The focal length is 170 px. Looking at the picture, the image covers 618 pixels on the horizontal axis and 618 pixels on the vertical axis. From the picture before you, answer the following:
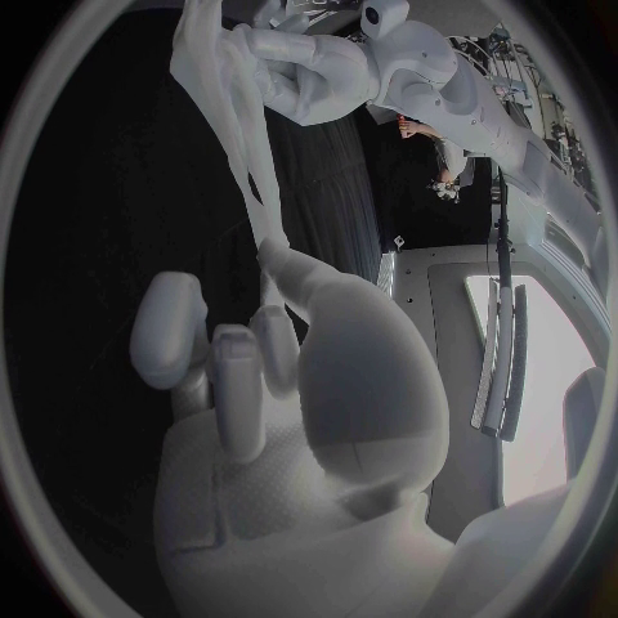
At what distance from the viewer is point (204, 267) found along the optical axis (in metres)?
0.417

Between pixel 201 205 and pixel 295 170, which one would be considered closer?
pixel 201 205

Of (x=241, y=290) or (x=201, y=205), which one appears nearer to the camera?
(x=201, y=205)

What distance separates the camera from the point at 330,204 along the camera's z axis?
104.3 centimetres

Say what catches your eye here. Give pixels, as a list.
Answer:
- mask (238,116)

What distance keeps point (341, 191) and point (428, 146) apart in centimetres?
156.3

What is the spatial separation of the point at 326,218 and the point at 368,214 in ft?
3.807

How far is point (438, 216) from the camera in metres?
1.917

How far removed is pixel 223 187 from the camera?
17.39 inches

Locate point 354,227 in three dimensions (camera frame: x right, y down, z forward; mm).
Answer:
(450, -575, 1431)

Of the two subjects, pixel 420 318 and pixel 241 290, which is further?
pixel 420 318

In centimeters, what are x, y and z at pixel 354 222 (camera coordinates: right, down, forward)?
(45.5, -61.9, 144.0)

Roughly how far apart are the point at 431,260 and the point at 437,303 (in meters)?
0.732

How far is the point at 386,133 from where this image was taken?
1.606 metres

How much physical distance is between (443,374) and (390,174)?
2.024m

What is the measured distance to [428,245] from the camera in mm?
2217

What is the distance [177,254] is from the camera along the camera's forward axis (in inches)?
13.94

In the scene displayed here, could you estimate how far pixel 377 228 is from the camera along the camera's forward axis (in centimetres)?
230.4
